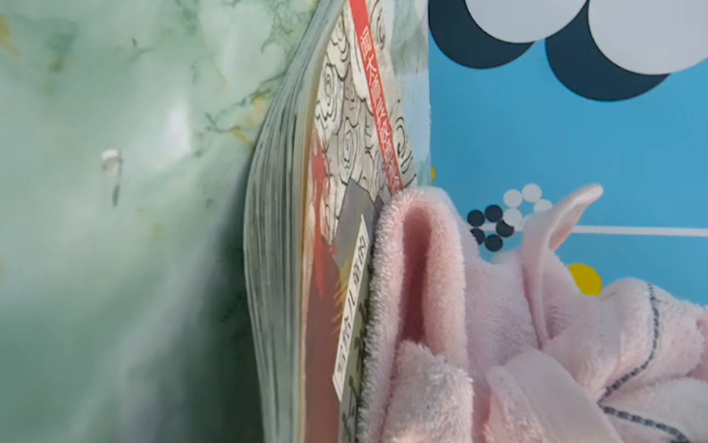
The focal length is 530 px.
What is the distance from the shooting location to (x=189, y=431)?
9.3 centimetres

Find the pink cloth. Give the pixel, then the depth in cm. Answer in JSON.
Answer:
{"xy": [549, 382], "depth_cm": 18.2}

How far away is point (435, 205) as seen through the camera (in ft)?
0.623

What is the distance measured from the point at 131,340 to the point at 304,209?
0.146ft

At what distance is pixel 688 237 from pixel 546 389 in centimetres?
26.1

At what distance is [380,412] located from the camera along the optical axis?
17.1cm

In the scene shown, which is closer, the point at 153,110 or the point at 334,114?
the point at 153,110

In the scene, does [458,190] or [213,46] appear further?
[458,190]

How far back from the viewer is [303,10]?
0.461 ft

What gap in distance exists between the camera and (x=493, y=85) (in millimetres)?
394

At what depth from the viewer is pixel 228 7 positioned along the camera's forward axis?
0.335 feet

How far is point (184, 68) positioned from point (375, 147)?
0.371ft

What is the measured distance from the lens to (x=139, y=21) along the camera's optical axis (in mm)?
76

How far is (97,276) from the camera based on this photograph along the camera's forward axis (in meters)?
0.069

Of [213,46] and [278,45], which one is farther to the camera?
[278,45]

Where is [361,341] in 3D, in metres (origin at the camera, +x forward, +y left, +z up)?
(0.174, -0.001, -0.035)

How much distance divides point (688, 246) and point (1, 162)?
1.380 feet

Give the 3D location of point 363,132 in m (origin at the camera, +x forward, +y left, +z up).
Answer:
(0.179, -0.002, 0.029)
